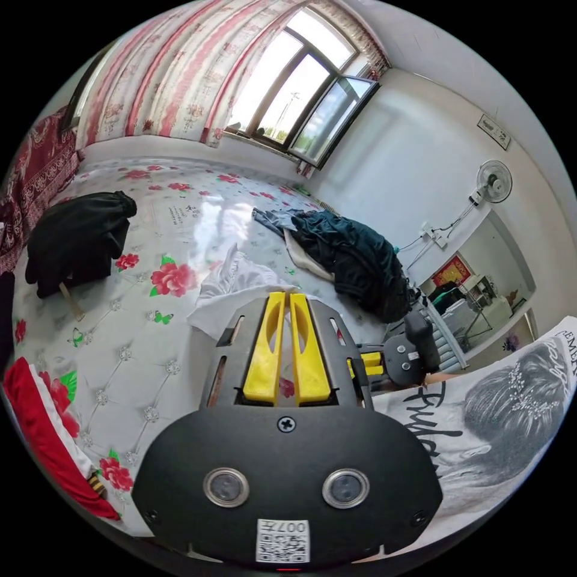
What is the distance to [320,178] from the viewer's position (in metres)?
2.410

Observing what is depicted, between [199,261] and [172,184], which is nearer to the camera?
[199,261]

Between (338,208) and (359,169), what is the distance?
0.718 meters

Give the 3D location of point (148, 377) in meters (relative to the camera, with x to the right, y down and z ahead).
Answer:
(-0.365, 0.218, 0.312)

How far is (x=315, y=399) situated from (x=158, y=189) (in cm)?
144.4

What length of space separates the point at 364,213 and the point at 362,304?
6.172ft

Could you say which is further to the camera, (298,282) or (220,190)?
(220,190)

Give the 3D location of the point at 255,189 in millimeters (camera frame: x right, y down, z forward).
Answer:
(-370, -1096, 1576)

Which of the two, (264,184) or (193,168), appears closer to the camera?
(193,168)

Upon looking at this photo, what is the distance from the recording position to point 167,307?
46.3 centimetres

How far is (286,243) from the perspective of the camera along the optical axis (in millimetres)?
1067

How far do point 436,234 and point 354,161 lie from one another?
1548 millimetres

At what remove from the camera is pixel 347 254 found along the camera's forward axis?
3.259 feet

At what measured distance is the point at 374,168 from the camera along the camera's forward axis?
182.8cm

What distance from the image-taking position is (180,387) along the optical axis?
1.127 feet

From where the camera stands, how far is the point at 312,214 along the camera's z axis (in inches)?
48.83

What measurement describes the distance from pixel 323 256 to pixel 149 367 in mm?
996

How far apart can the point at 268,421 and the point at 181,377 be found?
0.458m

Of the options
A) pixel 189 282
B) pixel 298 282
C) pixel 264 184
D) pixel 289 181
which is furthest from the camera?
pixel 289 181

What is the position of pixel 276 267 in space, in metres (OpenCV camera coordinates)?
(-0.069, -0.132, 0.864)

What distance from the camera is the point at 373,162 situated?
5.883 ft

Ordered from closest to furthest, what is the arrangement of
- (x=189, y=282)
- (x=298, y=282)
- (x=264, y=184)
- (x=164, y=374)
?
1. (x=164, y=374)
2. (x=189, y=282)
3. (x=298, y=282)
4. (x=264, y=184)

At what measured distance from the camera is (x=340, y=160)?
206.2 cm
